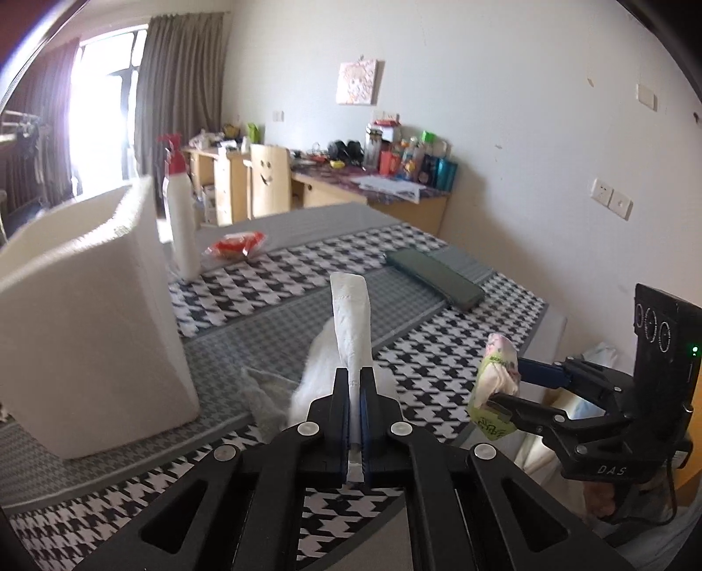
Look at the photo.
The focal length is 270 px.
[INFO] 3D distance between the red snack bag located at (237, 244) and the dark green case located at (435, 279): 30.2 centimetres.
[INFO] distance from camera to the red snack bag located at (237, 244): 37.9 centimetres.
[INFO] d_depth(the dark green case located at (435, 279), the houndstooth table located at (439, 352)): 9.8 centimetres.
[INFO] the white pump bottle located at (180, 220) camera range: 27.5 centimetres.
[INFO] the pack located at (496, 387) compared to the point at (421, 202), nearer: The pack located at (496, 387).
